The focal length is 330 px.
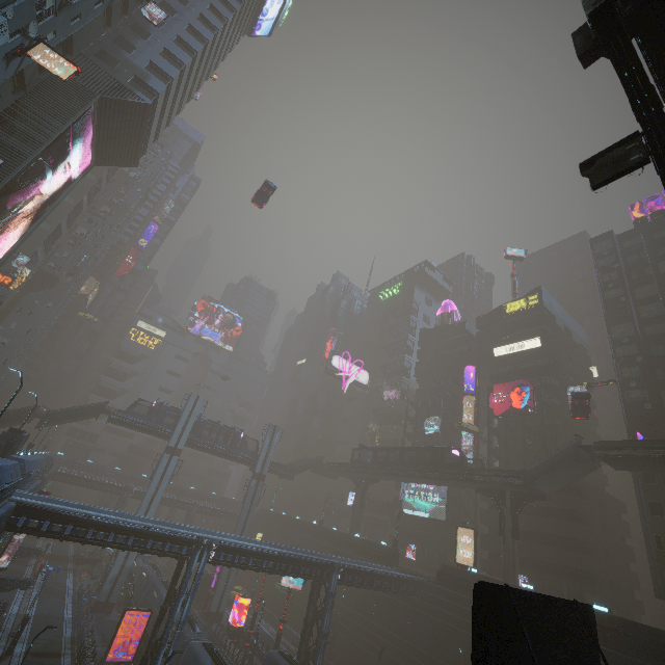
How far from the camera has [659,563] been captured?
31391 mm

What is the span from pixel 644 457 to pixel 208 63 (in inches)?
2563

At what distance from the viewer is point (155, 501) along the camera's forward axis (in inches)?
1764

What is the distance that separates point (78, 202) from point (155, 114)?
97.4 ft

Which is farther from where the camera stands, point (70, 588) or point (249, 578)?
point (249, 578)

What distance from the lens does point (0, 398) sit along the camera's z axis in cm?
7444

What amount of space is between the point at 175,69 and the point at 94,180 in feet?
106

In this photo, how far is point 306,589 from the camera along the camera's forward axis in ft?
171

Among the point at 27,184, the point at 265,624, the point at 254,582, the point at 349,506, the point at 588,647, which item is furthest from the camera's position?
the point at 349,506

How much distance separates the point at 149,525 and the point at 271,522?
51.5 m

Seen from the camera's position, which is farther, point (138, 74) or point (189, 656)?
point (138, 74)

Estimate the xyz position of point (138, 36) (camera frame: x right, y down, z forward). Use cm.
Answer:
(-1923, -2934, 3300)

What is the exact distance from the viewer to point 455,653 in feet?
107

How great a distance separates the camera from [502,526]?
37.1 m

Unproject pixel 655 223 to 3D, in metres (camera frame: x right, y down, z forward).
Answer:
(45.73, -15.39, 47.12)

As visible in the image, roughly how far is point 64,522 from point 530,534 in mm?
49478

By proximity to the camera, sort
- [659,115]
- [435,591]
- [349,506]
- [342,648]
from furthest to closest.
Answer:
[349,506]
[342,648]
[435,591]
[659,115]

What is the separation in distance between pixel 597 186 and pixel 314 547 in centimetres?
6099

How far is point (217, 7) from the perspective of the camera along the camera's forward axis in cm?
4066

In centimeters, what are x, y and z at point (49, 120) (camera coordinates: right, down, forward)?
(-2221, -1667, 2608)

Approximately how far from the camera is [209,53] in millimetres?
41844

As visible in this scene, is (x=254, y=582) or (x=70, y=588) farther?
(x=254, y=582)

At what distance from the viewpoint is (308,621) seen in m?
32.0
